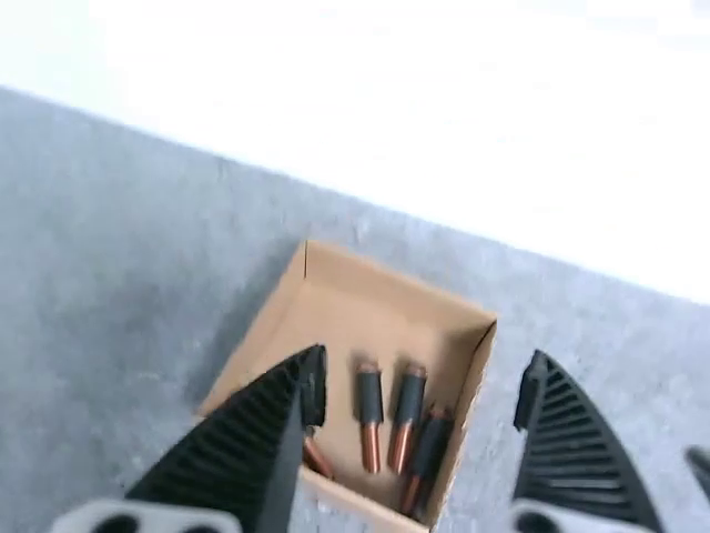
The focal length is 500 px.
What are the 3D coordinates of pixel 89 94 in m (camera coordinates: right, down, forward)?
(-0.260, -0.161, 0.468)

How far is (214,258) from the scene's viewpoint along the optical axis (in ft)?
1.40

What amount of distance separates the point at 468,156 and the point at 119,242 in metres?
0.30

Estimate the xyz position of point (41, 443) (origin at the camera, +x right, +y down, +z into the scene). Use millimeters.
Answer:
(-217, 117, 332)

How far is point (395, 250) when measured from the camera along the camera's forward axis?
1.471ft

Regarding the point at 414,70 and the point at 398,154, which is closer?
the point at 414,70

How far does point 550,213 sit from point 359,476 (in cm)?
25.6

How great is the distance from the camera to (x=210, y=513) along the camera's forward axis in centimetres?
7.5

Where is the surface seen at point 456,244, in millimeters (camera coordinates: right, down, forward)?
(81, -21, 458)

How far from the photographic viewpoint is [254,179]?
478 mm

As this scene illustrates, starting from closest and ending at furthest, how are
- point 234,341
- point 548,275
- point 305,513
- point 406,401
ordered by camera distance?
point 305,513 → point 406,401 → point 234,341 → point 548,275

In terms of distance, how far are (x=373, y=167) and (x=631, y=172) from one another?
0.656ft

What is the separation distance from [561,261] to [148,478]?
17.07 inches

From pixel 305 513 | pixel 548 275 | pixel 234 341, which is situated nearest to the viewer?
pixel 305 513

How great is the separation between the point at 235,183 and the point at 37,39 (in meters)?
0.20

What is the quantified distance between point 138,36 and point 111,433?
11.70 inches

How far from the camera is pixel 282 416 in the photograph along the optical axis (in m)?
0.10

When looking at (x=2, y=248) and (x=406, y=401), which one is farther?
(x=2, y=248)

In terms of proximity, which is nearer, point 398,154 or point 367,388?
point 367,388

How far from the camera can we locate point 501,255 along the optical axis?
0.46 metres

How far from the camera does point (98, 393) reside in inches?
13.91

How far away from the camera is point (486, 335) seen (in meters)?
0.37

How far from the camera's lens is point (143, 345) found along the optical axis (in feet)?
1.24
